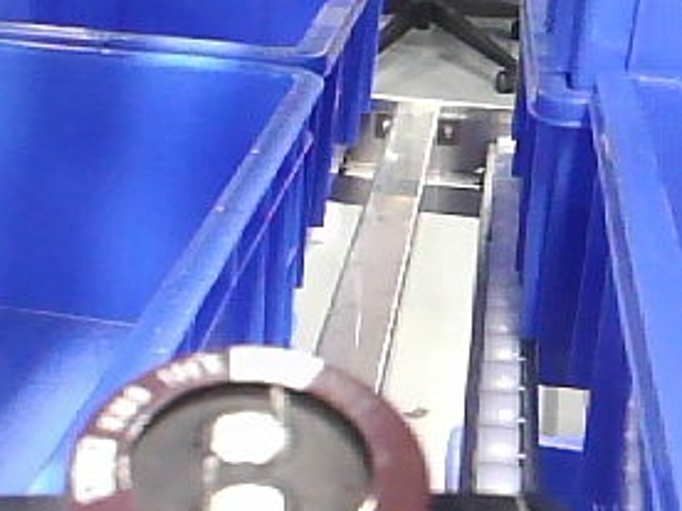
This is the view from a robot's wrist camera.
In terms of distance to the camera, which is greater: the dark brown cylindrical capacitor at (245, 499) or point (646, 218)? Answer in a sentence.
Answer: Comparing point (646, 218) and the dark brown cylindrical capacitor at (245, 499), the more distant object is point (646, 218).
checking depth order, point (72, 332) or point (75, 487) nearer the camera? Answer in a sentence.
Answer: Of point (72, 332) and point (75, 487), nearest the camera position is point (75, 487).
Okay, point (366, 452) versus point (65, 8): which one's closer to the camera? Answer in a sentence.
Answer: Between point (366, 452) and point (65, 8), the one that comes first in depth is point (366, 452).
